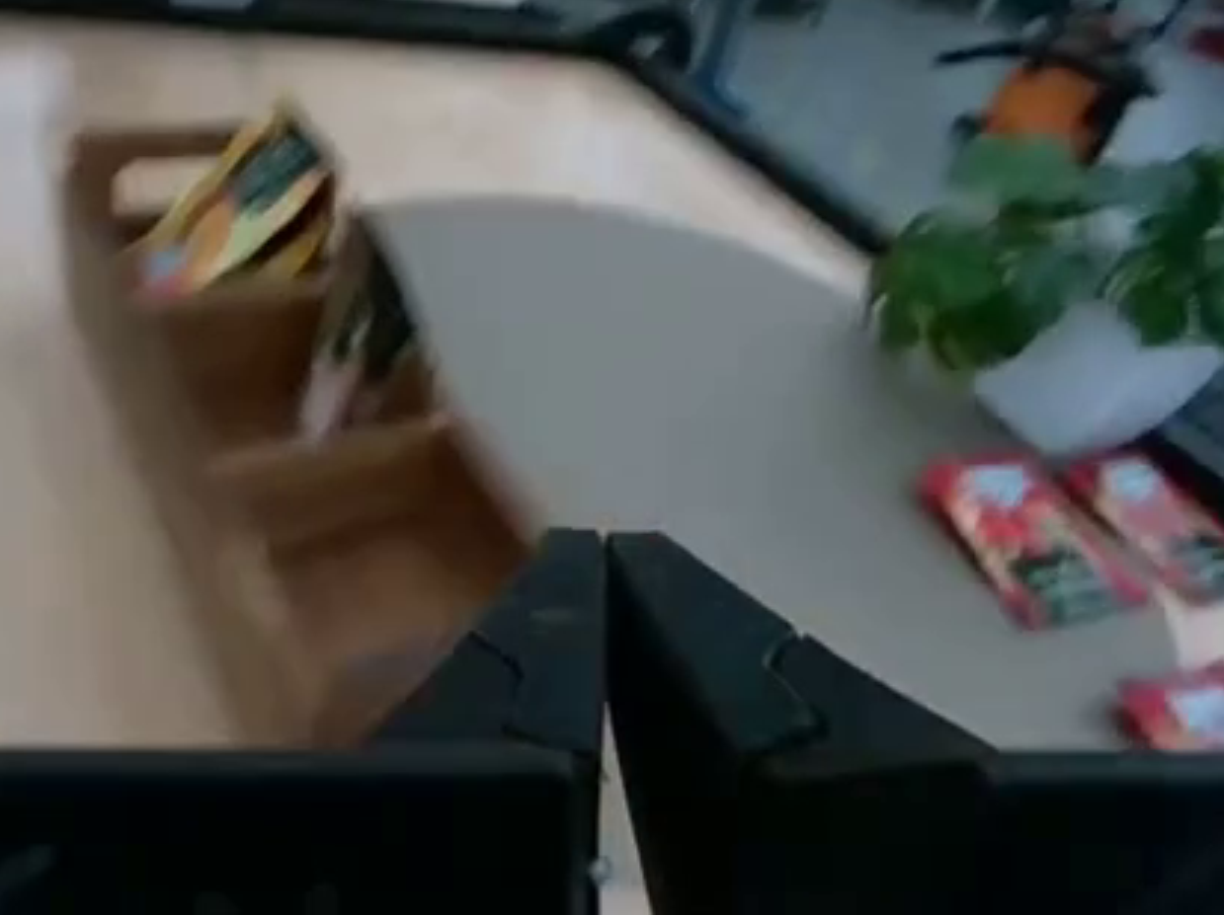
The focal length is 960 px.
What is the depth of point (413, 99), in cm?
60.6
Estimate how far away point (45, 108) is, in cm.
47.9
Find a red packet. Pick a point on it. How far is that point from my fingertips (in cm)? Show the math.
Where the fingertips would meet: pixel (599, 549), depth ~ 10.9 cm
Red packet: pixel (1050, 564), depth ~ 35.3 cm
Ahead = object depth - fingertip depth = 35.3 - 10.9 = 24.4 cm
Right of the fingertips ~ 19.1 cm
Down from the fingertips ~ 4.8 cm
Straight-line distance = sqrt(ahead**2 + right**2 + down**2) = sqrt(24.4**2 + 19.1**2 + 4.8**2) = 31.4 cm
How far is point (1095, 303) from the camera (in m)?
0.369
